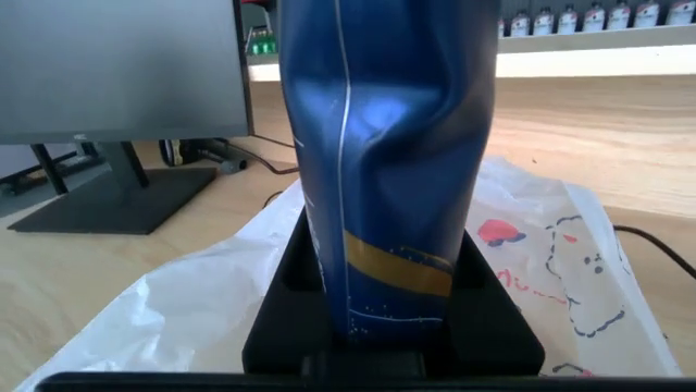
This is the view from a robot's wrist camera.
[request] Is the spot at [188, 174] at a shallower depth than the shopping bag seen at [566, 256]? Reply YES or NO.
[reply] NO.
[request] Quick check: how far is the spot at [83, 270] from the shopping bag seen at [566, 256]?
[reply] Close to 47.6 centimetres.
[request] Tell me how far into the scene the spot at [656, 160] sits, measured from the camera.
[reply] Around 34.3 centimetres.
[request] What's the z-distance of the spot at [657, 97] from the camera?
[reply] Estimated at 32.0 centimetres.
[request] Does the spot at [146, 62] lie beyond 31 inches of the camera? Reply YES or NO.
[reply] NO.
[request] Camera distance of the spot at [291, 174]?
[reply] Close to 56.4 centimetres.
